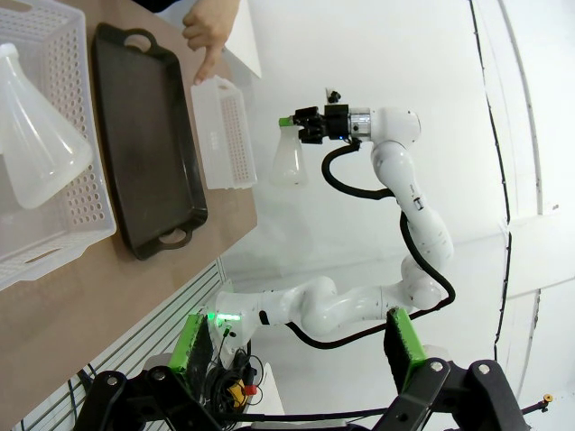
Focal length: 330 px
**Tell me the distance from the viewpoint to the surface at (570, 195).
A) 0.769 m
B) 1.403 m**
B

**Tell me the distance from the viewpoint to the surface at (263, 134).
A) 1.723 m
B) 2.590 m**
A

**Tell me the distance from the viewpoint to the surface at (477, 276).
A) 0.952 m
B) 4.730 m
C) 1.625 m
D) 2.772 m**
C

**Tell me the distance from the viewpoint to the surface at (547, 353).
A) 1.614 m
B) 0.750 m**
A

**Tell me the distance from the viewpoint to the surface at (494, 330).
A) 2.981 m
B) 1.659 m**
B

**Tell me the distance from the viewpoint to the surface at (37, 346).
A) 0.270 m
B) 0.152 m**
A

